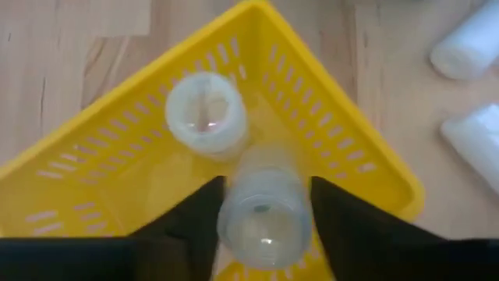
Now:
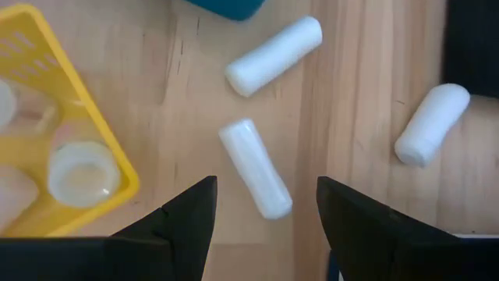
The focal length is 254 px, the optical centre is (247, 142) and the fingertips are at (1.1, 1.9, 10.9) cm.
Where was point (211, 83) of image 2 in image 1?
[411, 73]
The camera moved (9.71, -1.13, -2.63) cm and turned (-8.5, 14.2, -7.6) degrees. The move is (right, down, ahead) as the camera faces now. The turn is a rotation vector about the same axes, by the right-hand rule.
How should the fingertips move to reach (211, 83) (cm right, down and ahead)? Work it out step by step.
In image 1: (411, 73)
Lens distortion: small
Corrected for the turn = (411, 73) rotated by (8.5, -14.2, 7.6) degrees = (347, 59)
Disparity in x = 347 - 211 = 136 px
Pixels from centre = 347 - 247 = 100 px
Depth = (focal length * move right - pixels from centre * move ahead) / disparity = (254 * 9.71 - 100 * (-2.63)) / 136 = (2466.34 - (-263)) / 136 = 2729.34 / 136 = 20.1 cm
Right of the camera = (x - centre x) * depth / focal length = (211 - 247) * 20.1 / 254 = -2.8 cm
Down from the camera = (y - centre y) * depth / focal length = (83 - 142) * 20.1 / 254 = -4.7 cm
From the fingertips = (right, down, depth) - fingertips = (-2.8, -4.7, 20.1) - (1.1, 1.9, 10.9) = (-3.9, -6.6, 9.2) cm
If I closed now, would that point be between the fingertips? no
